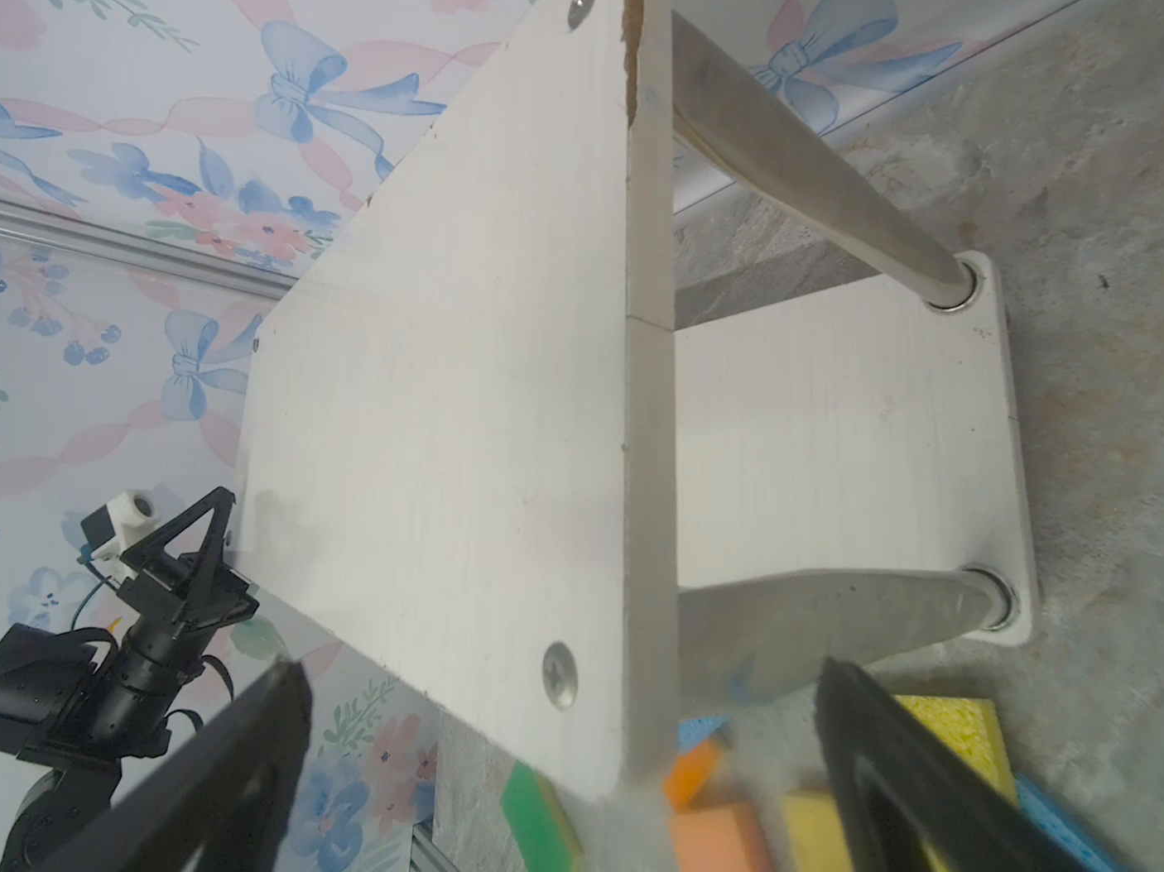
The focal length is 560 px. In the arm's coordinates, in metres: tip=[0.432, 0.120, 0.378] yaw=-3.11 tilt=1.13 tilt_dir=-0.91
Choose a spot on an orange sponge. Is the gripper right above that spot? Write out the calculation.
Orange sponge: pixel (717, 839)
Going straight down, the gripper lands at: (641, 681)
Error right in the image ~ -0.238 m, after correcting for the viewing angle (in raw pixels, the point is right of the landing spot)
Error up in the image ~ -0.148 m
Image right, in the arm's axes = (cos(yaw), sin(yaw)) = (cos(-3.11), sin(-3.11)) = (-1.000, -0.032)
Image up, in the arm's axes = (-sin(yaw), cos(yaw)) = (0.032, -1.000)
Move = error right * image right + error up * image up = -0.238 * (-1.000, -0.032) + (-0.148) * (0.032, -1.000) = (0.233, 0.156) m
New position = tip + move = (0.432, 0.120) + (0.233, 0.156) = (0.665, 0.276) m
Length of the move = sqrt(0.233**2 + 0.156**2) = 0.280 m
Lined up (within 0.02 m)? 0.280 >= 0.02, so no
